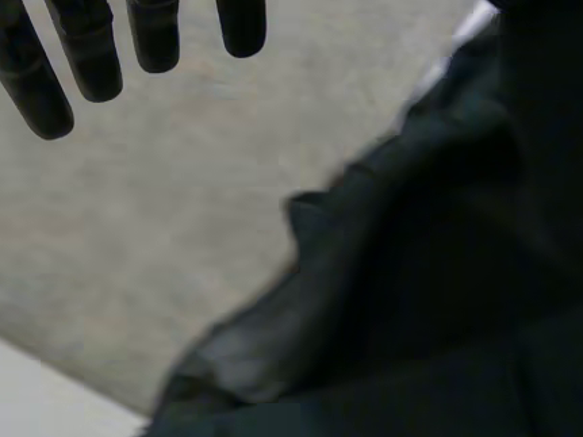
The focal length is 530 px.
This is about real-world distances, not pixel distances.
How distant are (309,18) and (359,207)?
0.343 metres

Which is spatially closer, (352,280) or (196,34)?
(352,280)

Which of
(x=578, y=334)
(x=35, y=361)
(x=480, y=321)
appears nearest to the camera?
(x=578, y=334)

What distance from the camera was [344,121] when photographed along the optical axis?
0.508m

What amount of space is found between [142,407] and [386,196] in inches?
15.02

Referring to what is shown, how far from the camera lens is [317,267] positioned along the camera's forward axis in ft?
0.654

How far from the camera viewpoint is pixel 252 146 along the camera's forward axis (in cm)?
48.9

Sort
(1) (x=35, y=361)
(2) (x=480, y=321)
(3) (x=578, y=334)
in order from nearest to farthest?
1. (3) (x=578, y=334)
2. (2) (x=480, y=321)
3. (1) (x=35, y=361)

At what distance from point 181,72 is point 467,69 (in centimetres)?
27.6

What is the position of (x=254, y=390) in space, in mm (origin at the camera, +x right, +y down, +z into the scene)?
(-16, 77, 231)

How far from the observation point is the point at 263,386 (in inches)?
8.94

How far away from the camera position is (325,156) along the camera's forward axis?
0.507m

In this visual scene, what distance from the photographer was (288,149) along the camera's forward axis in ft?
1.632

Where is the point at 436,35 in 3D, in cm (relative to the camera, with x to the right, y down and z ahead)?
(13.6, -17.2, 52.4)

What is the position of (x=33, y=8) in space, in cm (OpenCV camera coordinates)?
(-21.2, -17.2, 43.4)

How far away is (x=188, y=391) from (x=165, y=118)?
275 mm

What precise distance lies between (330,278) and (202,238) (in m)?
0.300

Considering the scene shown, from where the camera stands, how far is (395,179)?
0.197m

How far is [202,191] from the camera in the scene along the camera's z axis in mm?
481

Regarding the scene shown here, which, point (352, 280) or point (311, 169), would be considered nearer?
point (352, 280)

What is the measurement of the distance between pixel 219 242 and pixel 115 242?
0.307 feet

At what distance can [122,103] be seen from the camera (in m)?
0.458

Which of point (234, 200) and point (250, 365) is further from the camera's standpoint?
point (234, 200)
